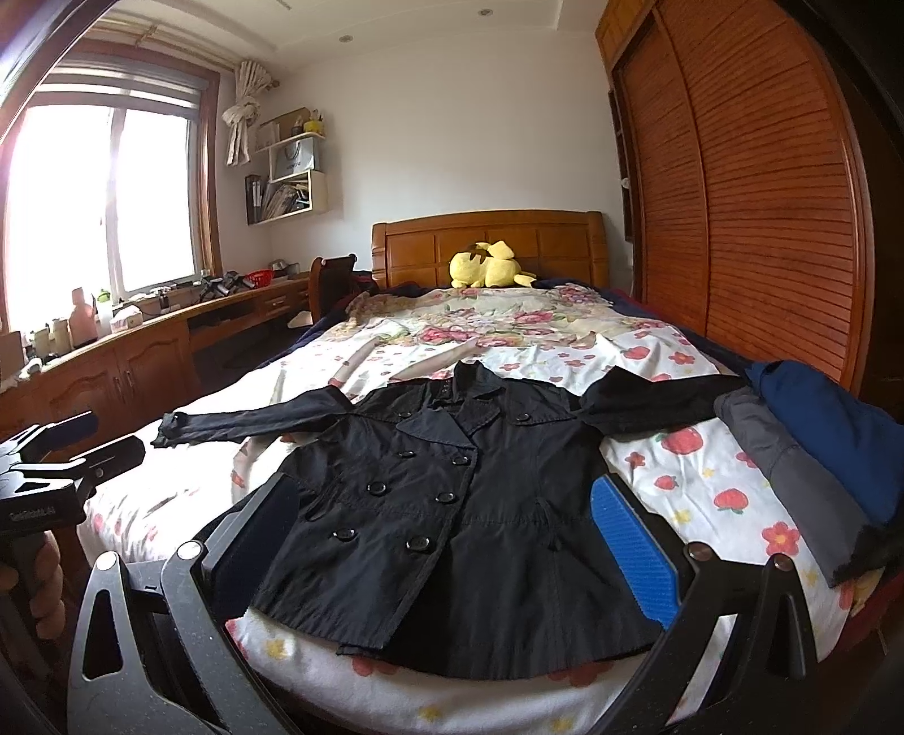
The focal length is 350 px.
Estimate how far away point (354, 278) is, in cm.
179.2
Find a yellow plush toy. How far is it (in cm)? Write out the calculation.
Position in the image: (487, 264)
Edge pixels: (449, 264), (518, 263)
Size in pixels = √((518 - 449)² + (264 - 263)²) = 69 px
Real size ≈ 35.5 cm
Depth = focal length · real size / size in pixels = 350 · 35.5 / 69 = 180.1 cm
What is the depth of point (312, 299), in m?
1.410
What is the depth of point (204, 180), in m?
1.375
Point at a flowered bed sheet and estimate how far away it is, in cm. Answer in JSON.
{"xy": [563, 335], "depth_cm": 103.8}
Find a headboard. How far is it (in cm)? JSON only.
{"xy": [553, 243], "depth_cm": 177.7}
